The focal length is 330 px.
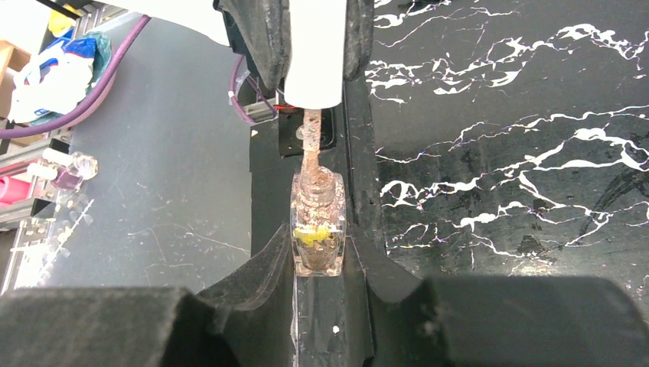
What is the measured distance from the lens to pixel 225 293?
2.85 inches

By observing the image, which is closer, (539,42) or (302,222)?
(302,222)

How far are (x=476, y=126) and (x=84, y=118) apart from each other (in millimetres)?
610

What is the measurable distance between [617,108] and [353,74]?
0.30 metres

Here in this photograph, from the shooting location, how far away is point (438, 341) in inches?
1.26

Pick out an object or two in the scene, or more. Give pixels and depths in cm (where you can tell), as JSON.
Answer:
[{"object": "brush stem", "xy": [311, 141], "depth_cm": 10.1}, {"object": "small glass polish bottle", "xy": [317, 230]}, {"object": "cap", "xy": [314, 53], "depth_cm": 8.3}]

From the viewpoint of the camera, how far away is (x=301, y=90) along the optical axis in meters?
0.09

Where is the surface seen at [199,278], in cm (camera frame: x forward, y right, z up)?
(38.4, -14.6, -10.7)

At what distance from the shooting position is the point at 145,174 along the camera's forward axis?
477 mm

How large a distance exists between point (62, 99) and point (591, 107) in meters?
0.71

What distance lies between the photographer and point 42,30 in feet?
6.78

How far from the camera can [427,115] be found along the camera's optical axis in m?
0.34

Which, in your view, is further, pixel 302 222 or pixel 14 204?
pixel 14 204

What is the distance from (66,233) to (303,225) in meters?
0.55

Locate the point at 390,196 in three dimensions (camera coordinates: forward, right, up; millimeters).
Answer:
(328, 65, -9)

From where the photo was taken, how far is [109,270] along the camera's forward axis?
446 mm

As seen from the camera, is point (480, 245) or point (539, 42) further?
point (539, 42)

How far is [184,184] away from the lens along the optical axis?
44.0 cm
